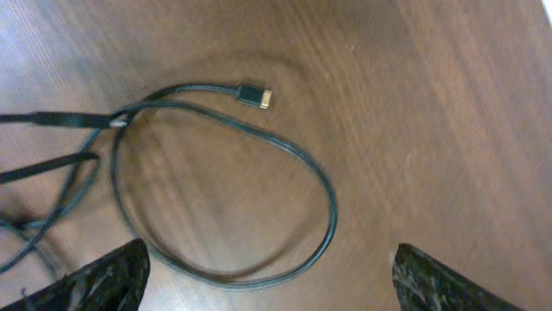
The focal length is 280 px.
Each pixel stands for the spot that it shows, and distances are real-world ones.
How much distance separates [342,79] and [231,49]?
0.334 ft

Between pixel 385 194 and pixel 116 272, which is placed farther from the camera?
pixel 385 194

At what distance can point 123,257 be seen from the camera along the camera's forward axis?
0.261 feet

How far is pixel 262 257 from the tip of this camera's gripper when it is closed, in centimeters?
15.8

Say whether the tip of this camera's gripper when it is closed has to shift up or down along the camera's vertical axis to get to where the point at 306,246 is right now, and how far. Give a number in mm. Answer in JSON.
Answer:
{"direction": "down", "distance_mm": 47}

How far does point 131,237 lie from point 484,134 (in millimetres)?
340

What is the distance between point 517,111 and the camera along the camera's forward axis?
281mm

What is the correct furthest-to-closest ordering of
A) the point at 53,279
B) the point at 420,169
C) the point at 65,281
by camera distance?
the point at 420,169 → the point at 53,279 → the point at 65,281

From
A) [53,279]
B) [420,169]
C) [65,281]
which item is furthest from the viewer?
[420,169]

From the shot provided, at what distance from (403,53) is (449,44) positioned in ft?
0.17

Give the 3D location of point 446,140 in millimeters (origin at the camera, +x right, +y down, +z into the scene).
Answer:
(167, -14, 269)

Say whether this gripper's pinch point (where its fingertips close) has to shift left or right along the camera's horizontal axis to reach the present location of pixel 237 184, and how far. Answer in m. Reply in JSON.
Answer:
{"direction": "left", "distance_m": 0.030}

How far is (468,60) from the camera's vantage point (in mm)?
272

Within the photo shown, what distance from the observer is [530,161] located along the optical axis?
0.930 feet

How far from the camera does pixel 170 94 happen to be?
0.755 ft

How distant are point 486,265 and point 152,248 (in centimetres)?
31.7

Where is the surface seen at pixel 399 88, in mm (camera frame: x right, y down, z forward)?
(118, -62, 261)

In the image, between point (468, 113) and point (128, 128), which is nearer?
point (128, 128)

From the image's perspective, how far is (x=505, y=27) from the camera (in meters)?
0.28

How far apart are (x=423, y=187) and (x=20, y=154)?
34.4 cm

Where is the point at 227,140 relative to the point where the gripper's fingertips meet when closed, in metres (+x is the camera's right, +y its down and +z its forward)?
(-0.039, -0.047, 0.143)

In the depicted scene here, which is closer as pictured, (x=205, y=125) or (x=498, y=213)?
(x=205, y=125)

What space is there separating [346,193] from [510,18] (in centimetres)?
24.3

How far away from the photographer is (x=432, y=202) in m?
0.27

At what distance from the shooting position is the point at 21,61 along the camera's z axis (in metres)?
0.21

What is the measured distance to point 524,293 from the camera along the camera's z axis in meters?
0.28

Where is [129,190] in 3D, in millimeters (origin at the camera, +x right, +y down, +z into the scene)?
(-117, 29, 227)
